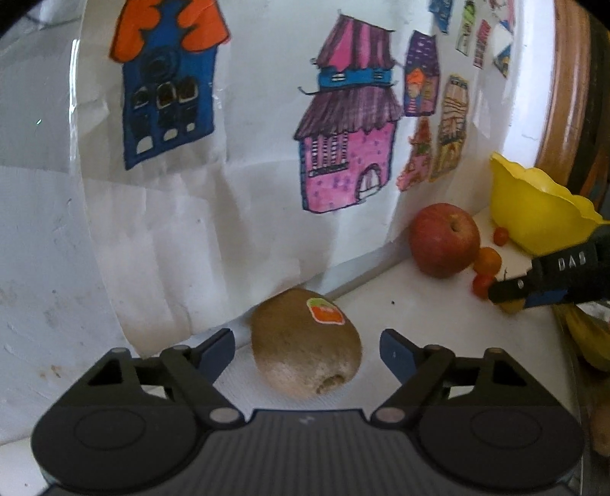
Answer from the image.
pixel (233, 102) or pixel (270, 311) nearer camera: pixel (233, 102)
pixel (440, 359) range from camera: 9.0 cm
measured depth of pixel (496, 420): 4.6 cm
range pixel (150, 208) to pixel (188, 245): 2.3 cm
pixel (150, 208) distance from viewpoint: 9.1 cm
